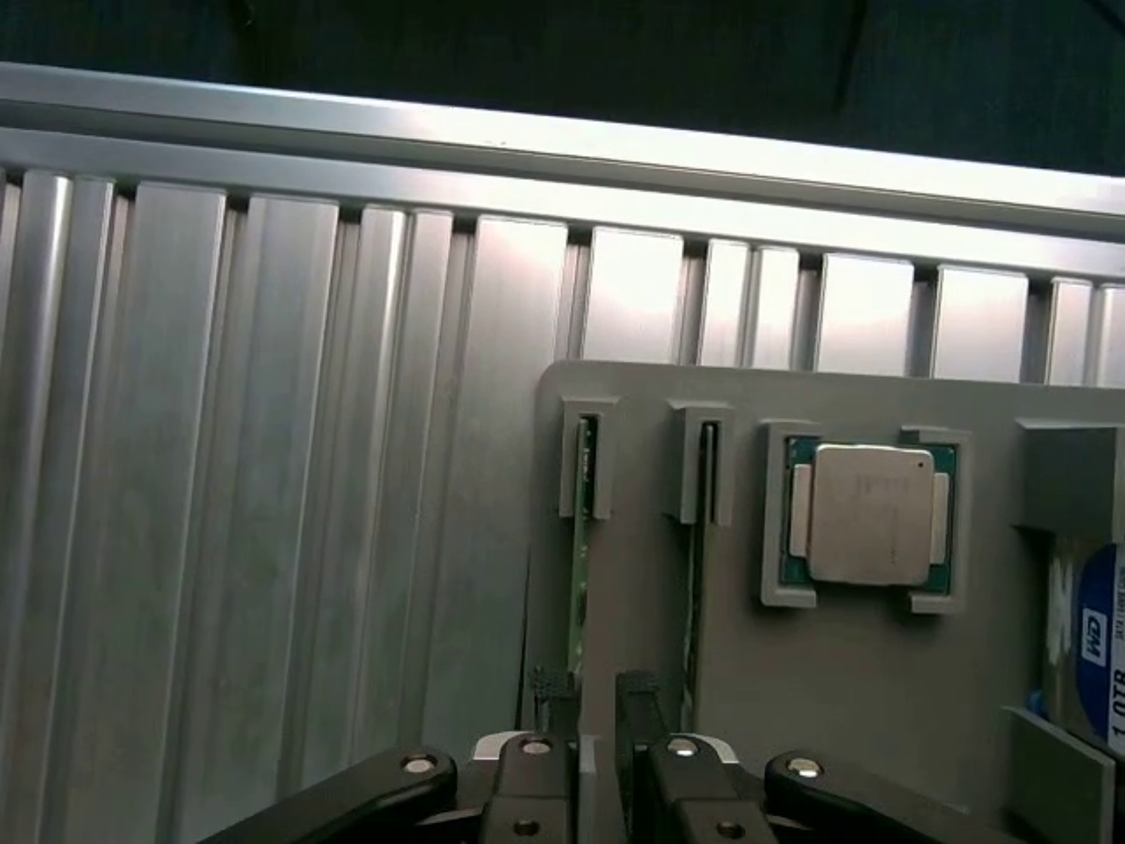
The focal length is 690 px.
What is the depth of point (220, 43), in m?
1.091
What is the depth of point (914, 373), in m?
0.239
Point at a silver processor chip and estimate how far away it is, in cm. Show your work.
Position in the image: (872, 491)
Edges: (867, 584), (875, 447)
Span in the image = √((875 − 867)² + (584 − 447)²) = 137 px
True span ≈ 4.2 cm
Depth = focal length × true span ÷ span in the image = 690 × 4.2 ÷ 137 = 21.2 cm
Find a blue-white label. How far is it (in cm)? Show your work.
Position in the image: (1099, 619)
Edges: (1098, 551), (1098, 732)
Span in the image = 732 − 551 = 181 px
True span ≈ 5.2 cm
Depth = focal length × true span ÷ span in the image = 690 × 5.2 ÷ 181 = 19.8 cm
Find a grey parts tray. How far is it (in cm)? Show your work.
Position in the image: (892, 677)
Edges: (530, 573), (1043, 602)
Span in the image = √((1043 − 530)² + (602 − 573)²) = 514 px
True span ≈ 17.0 cm
Depth = focal length × true span ÷ span in the image = 690 × 17.0 ÷ 514 = 22.8 cm
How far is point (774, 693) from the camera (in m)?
0.225
